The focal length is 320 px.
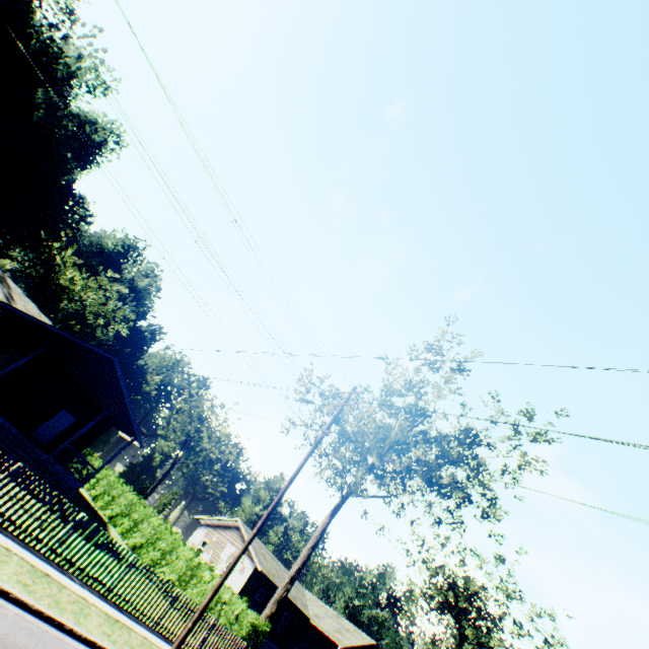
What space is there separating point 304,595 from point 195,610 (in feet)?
105

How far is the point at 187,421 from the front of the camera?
2628 inches

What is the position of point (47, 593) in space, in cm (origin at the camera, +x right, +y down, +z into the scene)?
(-648, 629, 758)

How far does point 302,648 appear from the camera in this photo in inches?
1566

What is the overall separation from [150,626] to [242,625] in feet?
17.5

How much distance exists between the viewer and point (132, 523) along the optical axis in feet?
77.6

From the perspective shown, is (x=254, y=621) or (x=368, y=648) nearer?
(x=254, y=621)

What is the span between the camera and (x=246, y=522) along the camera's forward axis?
70688 mm

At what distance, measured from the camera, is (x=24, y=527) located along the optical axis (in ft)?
30.5

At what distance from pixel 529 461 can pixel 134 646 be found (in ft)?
70.2

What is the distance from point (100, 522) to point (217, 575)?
32.3 ft

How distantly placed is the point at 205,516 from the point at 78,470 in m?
20.1

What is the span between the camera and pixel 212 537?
34250mm

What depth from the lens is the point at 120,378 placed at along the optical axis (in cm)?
2002

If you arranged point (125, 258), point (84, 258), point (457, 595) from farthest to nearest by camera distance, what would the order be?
point (125, 258) > point (84, 258) > point (457, 595)

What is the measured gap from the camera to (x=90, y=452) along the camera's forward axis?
36.2 m

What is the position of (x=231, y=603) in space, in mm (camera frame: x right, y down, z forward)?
(-4597, 13842, 16078)

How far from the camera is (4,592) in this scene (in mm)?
6438

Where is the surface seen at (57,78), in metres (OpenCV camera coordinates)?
(-32.60, -30.00, 39.59)

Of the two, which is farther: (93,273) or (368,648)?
(93,273)

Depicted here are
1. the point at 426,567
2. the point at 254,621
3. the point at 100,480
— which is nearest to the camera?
the point at 254,621

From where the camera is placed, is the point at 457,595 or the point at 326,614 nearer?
the point at 326,614

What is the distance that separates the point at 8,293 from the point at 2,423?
10.6 metres
